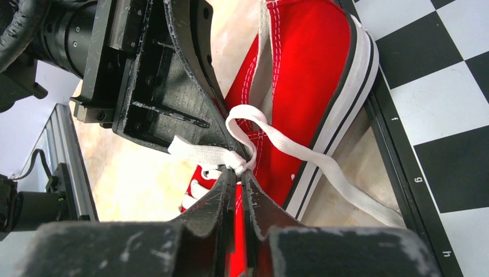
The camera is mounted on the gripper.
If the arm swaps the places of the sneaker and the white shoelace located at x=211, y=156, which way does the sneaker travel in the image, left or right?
left
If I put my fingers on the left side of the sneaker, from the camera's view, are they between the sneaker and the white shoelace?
yes
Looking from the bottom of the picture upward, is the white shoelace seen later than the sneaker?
no
